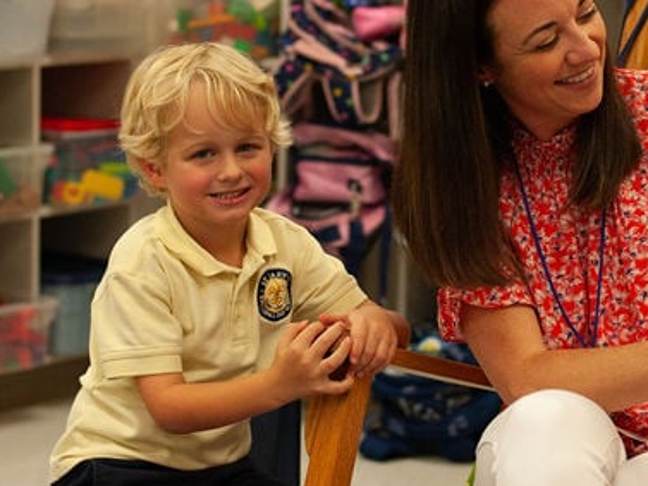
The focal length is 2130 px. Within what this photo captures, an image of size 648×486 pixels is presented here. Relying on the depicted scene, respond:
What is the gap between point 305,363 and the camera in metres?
2.38

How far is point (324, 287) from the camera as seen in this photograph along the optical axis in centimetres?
265

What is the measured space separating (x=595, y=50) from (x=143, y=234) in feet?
1.90

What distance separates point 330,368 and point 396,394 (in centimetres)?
198

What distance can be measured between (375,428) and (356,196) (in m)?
0.49

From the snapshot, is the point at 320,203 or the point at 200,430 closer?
the point at 200,430

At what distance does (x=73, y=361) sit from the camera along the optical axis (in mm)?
4848

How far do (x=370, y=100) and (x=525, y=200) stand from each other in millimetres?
2016

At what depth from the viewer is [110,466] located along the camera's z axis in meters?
2.49

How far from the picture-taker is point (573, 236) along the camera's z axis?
247 cm

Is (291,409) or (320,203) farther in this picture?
(320,203)

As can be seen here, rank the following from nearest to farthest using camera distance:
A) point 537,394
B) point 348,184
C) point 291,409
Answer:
point 537,394
point 291,409
point 348,184

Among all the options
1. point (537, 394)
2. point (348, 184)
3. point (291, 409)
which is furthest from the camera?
point (348, 184)

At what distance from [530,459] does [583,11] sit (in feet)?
1.72

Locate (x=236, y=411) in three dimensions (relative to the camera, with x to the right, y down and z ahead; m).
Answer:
(-0.10, 0.19, 2.43)

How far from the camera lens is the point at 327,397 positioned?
95.6 inches

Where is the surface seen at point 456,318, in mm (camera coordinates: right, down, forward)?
(154, 88, 2483)

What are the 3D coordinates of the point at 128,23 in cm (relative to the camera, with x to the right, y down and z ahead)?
(-45, -50, 484)

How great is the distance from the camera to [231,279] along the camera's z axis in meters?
2.55

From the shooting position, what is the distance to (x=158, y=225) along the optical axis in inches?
100

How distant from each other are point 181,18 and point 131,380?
2402 mm

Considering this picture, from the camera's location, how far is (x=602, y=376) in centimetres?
233

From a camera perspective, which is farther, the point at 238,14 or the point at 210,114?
the point at 238,14
